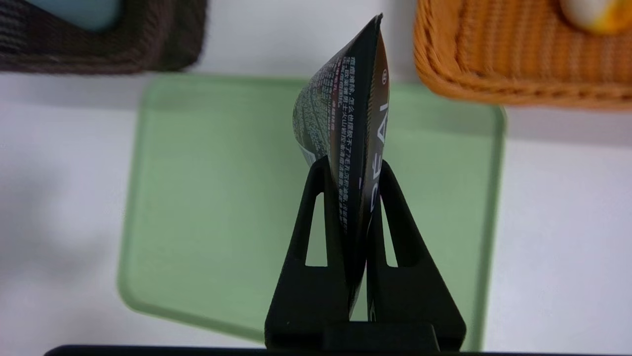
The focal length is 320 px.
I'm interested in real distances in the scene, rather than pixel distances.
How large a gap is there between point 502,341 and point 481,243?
87mm

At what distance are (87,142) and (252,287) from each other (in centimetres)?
27.6

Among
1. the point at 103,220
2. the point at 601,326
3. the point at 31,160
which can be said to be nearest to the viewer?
the point at 601,326

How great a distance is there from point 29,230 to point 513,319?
55.9 centimetres

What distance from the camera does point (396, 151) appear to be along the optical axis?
308 mm

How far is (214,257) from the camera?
344 millimetres

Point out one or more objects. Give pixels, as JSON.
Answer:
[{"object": "dark tube", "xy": [347, 114]}]

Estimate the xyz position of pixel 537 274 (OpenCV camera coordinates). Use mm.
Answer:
(190, 82, 275)

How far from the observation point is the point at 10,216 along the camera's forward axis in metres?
0.42

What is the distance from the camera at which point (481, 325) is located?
0.28 metres

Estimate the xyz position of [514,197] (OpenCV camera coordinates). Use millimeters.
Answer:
(174, 15, 283)

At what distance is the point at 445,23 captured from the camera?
26.2 centimetres

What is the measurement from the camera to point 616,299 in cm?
26.2

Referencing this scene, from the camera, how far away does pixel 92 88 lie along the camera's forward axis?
0.40 metres

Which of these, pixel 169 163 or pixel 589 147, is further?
pixel 169 163

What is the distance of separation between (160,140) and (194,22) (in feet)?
0.44

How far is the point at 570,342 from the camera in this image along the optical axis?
0.27 m

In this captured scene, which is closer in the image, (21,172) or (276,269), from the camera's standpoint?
(276,269)
